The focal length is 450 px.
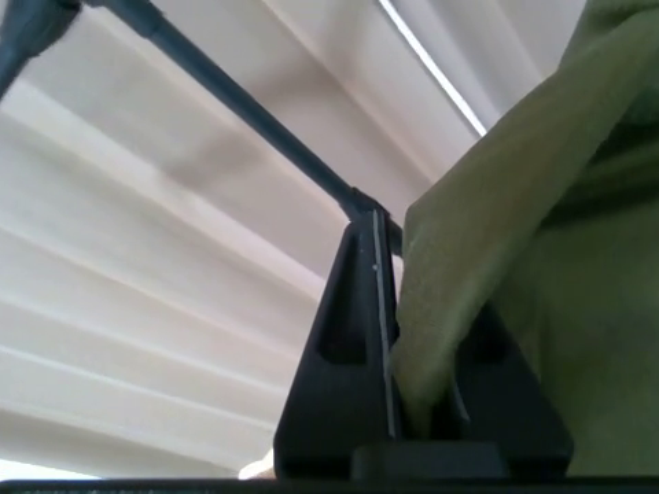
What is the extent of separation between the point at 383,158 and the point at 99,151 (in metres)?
0.362

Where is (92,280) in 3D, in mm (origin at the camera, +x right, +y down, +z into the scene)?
(-366, 52, 716)

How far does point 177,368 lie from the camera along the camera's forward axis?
89.3 centimetres

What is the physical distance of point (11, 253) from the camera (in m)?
0.661

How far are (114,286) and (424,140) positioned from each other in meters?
0.528

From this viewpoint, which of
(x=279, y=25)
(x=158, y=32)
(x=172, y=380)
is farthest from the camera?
(x=172, y=380)

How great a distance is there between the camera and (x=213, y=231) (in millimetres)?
667

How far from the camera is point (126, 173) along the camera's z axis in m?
0.587

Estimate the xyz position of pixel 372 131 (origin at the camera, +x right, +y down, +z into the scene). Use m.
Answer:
(0.058, -0.155, 0.592)

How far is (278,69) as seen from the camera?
1.746 feet

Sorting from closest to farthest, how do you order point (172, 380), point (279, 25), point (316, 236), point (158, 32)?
1. point (158, 32)
2. point (279, 25)
3. point (316, 236)
4. point (172, 380)

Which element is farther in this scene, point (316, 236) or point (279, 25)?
point (316, 236)

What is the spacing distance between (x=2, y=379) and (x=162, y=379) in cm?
27.4

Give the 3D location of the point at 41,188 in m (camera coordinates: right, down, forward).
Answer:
(-0.365, -0.075, 0.591)

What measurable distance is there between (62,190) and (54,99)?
12.4 cm

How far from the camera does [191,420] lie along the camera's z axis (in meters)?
1.034

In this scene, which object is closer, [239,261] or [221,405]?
[239,261]

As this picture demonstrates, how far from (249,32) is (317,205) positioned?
245mm

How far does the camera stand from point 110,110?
0.528 m

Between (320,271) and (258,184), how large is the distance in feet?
0.671

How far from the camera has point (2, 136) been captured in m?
0.534

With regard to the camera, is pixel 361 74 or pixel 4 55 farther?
pixel 361 74

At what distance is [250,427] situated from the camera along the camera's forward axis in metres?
1.095
